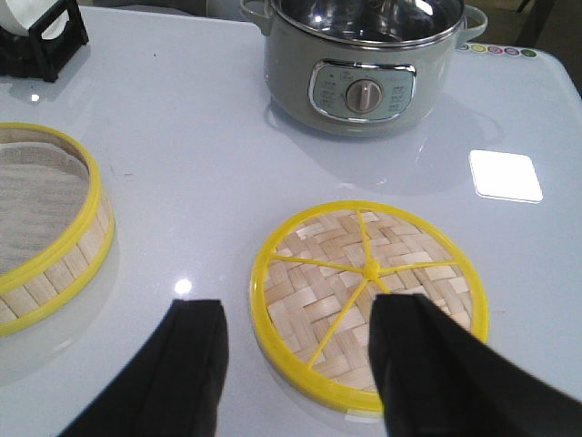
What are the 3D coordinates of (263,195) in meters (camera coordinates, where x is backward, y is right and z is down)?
(-0.512, -0.028, -0.014)

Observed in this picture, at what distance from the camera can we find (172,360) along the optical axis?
0.088m

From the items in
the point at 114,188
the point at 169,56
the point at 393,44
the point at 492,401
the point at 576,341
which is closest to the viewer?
the point at 492,401

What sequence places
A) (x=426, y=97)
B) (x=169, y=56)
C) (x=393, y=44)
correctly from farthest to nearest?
(x=169, y=56), (x=426, y=97), (x=393, y=44)

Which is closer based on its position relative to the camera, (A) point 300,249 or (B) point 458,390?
(B) point 458,390

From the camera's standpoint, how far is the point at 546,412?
0.217 feet

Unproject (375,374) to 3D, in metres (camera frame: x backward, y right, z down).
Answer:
(-0.109, 0.021, 0.040)

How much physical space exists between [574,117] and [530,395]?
692mm

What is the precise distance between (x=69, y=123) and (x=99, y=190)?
20.4 centimetres

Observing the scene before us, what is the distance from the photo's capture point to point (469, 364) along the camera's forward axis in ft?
0.260

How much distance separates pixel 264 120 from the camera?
0.600 m

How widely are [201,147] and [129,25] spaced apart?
12.80 inches

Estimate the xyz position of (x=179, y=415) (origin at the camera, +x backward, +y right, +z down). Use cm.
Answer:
(-7.5, -1.8, 3.4)

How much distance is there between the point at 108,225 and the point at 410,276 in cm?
29.6

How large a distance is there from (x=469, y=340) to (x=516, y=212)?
482 millimetres

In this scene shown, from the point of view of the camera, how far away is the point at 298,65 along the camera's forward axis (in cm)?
51.5

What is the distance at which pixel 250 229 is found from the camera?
18.83 inches

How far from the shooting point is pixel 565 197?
0.533 meters

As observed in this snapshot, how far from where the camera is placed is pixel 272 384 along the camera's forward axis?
0.375 meters

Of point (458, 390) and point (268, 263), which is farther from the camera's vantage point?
point (268, 263)

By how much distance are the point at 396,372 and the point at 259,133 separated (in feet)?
1.687

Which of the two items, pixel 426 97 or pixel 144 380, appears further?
pixel 426 97

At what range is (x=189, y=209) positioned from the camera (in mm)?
492
